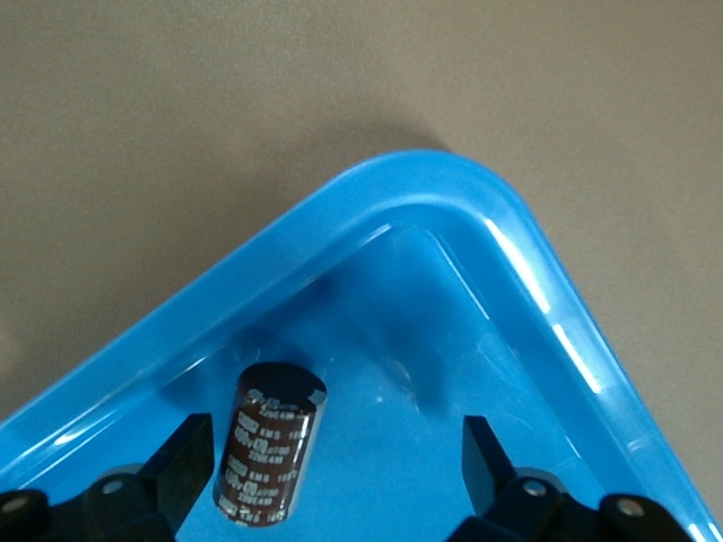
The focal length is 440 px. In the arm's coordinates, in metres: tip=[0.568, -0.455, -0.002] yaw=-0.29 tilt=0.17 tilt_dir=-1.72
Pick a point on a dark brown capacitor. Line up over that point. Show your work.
Dark brown capacitor: at (271, 440)
Going straight down, the gripper lands at: (337, 438)
Offset right in the image ~ -0.017 m
Offset up in the image ~ 0.020 m
Image right, in the arm's axes = (cos(yaw), sin(yaw)) = (cos(-0.29), sin(-0.29)) = (0.958, -0.286)
Image up, in the arm's axes = (-sin(yaw), cos(yaw)) = (0.286, 0.958)
Move = offset right * image right + offset up * image up = -0.017 * (0.958, -0.286) + 0.020 * (0.286, 0.958) = (-0.011, 0.024) m
New position = tip + move = (0.568, -0.455) + (-0.011, 0.024) = (0.557, -0.431) m
Distance to move = sqrt((-0.011)**2 + 0.024**2) = 0.026 m
Already lined up (within 0.02 m)? 0.026 >= 0.02, so no
